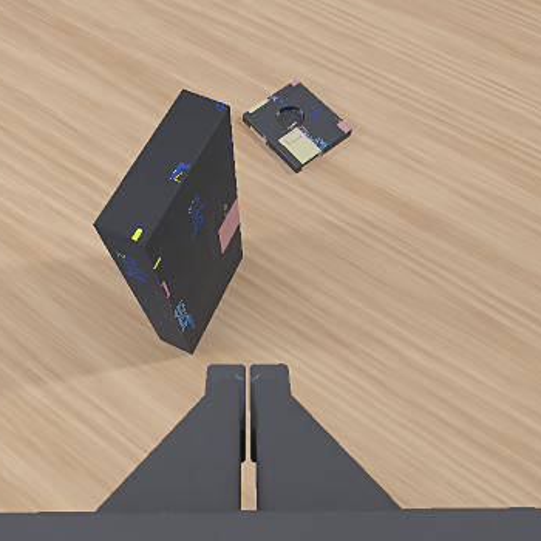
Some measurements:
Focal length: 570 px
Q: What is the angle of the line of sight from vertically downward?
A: 23 deg
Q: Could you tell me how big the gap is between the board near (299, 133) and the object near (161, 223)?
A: 3 inches
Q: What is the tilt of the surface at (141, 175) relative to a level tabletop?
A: 0 deg
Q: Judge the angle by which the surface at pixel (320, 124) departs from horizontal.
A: 0 deg
